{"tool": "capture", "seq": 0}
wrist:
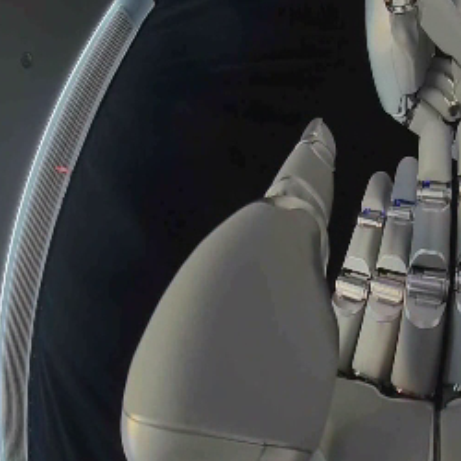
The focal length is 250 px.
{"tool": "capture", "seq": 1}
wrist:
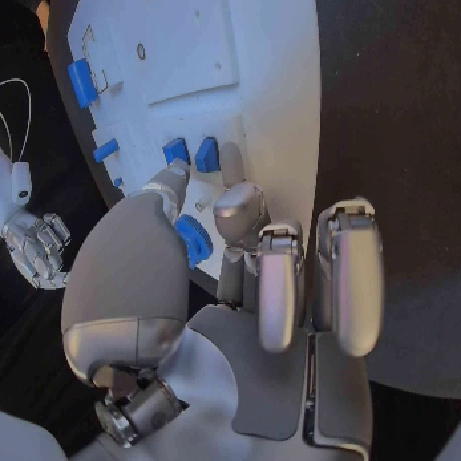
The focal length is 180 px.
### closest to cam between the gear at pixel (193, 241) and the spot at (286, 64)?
The spot at (286, 64)

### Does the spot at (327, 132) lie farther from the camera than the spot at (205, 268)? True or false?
False

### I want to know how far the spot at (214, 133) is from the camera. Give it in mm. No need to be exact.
About 131 mm

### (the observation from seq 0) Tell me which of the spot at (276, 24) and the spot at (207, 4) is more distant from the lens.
The spot at (207, 4)

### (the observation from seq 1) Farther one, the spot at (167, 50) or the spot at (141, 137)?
The spot at (141, 137)

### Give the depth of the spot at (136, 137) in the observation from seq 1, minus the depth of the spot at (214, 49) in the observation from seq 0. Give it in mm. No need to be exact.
-694 mm

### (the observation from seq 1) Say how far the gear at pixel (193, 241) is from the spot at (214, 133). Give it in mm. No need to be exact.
About 127 mm

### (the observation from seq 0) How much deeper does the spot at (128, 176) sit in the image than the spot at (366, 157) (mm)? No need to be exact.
About 436 mm

